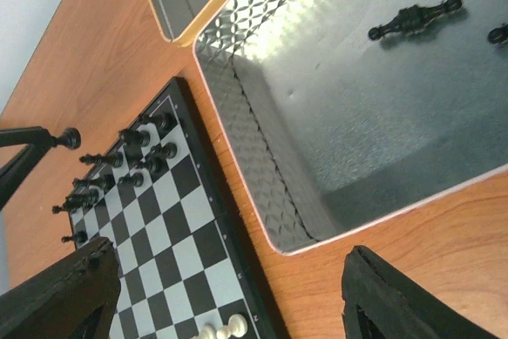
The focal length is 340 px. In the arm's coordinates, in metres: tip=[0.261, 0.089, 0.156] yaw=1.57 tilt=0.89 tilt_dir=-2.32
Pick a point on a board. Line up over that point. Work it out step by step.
Board: pixel (191, 272)
Where the gripper would land: (369, 216)
Error right in the image ≈ -0.169 m
Error up in the image ≈ -0.068 m
Image right, in the arm's axes = (cos(yaw), sin(yaw)) = (cos(1.57), sin(1.57)) = (0.001, 1.000)
Image up, in the arm's axes = (-sin(yaw), cos(yaw)) = (-1.000, 0.001)
Move = error right * image right + error up * image up = -0.169 * (0.001, 1.000) + (-0.068) * (-1.000, 0.001) = (0.068, -0.169) m
Target = tip + move = (0.261, 0.089) + (0.068, -0.169) = (0.329, -0.080) m
Distance to move = sqrt(0.068^2 + (-0.169)^2) = 0.182 m
Lined up before moving (within 0.02 m)? 0.182 >= 0.02, so no
